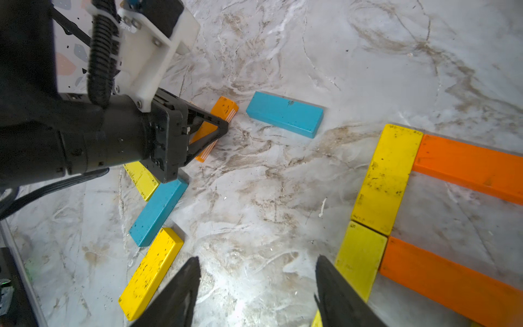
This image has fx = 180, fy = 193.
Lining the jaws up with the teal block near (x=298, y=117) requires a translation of 44 millimetres right and 38 millimetres up.
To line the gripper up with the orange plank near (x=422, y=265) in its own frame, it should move 119 millimetres right and 34 millimetres down.
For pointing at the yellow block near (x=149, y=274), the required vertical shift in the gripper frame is down.
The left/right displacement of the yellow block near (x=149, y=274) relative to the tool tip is 124 millimetres left.
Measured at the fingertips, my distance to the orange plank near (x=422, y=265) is 127 millimetres.
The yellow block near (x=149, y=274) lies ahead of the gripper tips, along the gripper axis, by 70 millimetres.
